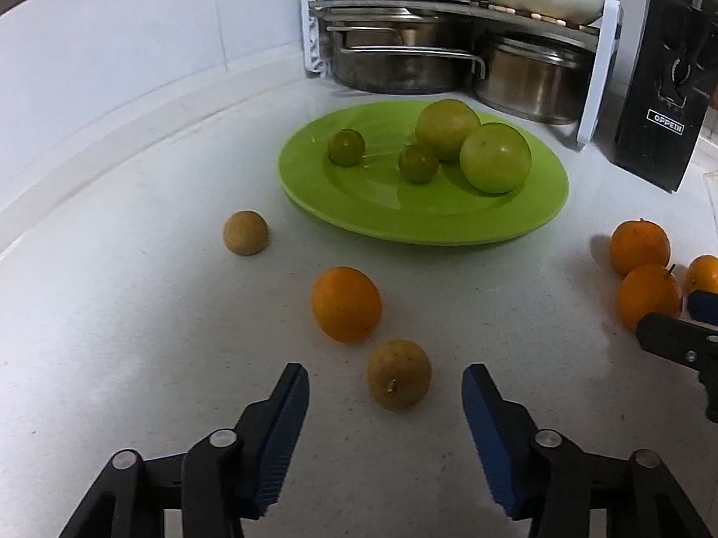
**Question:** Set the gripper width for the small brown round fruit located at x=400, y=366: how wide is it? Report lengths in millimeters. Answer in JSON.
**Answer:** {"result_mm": 25}

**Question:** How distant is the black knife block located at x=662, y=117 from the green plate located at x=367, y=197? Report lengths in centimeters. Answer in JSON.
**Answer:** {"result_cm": 30.5}

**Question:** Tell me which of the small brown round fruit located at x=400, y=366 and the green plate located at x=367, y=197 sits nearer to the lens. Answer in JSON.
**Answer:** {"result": "small brown round fruit"}

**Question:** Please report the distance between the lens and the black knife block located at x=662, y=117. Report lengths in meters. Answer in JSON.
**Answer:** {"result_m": 0.241}

